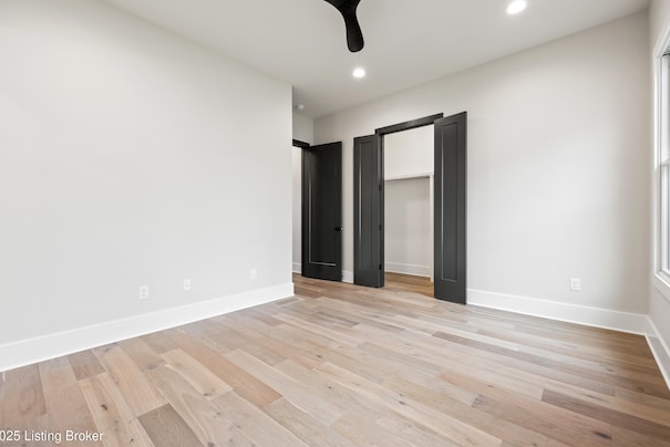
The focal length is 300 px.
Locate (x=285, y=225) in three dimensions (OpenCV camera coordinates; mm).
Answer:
(-679, 22, 4057)

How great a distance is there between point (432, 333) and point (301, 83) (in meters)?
3.47

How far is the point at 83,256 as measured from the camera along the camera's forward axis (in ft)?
7.94

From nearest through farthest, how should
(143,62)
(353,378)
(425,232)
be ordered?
(353,378)
(143,62)
(425,232)

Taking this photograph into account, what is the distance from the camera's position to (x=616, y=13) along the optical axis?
2707 millimetres

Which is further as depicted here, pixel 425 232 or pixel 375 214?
pixel 425 232

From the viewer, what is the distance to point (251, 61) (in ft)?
11.4

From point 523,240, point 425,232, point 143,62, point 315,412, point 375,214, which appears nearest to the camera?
point 315,412

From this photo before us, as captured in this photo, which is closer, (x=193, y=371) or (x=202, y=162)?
(x=193, y=371)

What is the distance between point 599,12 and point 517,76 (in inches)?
30.7

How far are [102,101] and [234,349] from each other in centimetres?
237

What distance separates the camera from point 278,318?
3.18m

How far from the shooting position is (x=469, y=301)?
12.0 ft

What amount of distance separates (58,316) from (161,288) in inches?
29.1

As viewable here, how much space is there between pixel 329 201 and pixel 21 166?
12.1 feet

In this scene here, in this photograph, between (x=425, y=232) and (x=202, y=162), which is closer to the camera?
(x=202, y=162)

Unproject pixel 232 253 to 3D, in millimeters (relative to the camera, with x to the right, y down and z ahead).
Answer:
(-1193, 352, 3456)

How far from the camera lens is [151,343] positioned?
2539 mm

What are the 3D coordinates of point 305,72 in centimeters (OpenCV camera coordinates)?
(-38, -191, 375)

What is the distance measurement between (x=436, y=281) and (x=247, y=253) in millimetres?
2453

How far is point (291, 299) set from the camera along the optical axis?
3914 millimetres

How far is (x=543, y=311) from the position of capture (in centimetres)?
318

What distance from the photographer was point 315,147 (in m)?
5.28
